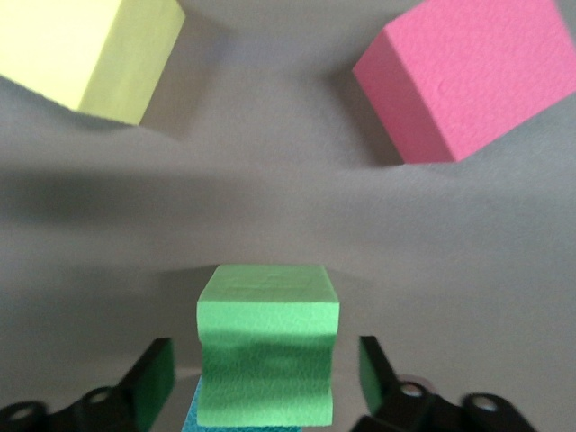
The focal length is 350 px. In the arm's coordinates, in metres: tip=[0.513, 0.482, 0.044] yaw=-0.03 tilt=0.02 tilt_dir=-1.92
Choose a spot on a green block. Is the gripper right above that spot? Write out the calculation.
Green block: at (266, 352)
Where the gripper would land: (267, 344)
Gap right in the picture ~ 0.002 m
Gap up in the picture ~ 0.006 m, after correcting for the viewing angle (in raw pixels, the point is below the landing spot)
Picture right, in the arm's axes = (cos(yaw), sin(yaw)) = (cos(-0.03), sin(-0.03)) = (1.000, -0.030)
Picture up, in the arm's axes = (-sin(yaw), cos(yaw)) = (0.030, 1.000)
Move = gap right * picture right + gap up * picture up = 0.002 * (1.000, -0.030) + 0.006 * (0.030, 1.000) = (0.002, 0.006) m
Target = tip + move = (0.513, 0.482) + (0.002, 0.006) = (0.515, 0.488) m
Distance to move = sqrt(0.002**2 + 0.006**2) = 0.006 m
Lined up (within 0.02 m)? 0.006 < 0.02, so yes
